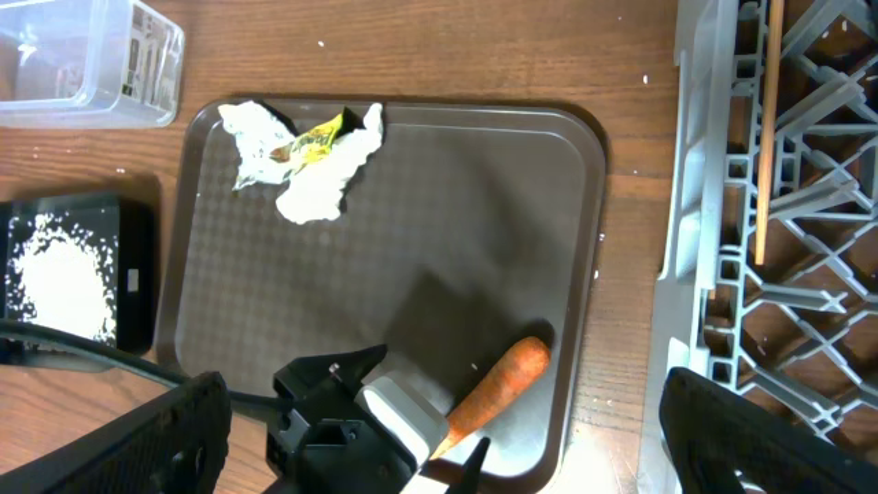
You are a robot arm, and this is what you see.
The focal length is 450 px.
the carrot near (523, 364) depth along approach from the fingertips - 7.2 inches
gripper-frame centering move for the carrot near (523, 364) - 2.4 inches right, then 5.4 inches down
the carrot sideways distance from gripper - 2.4 inches right
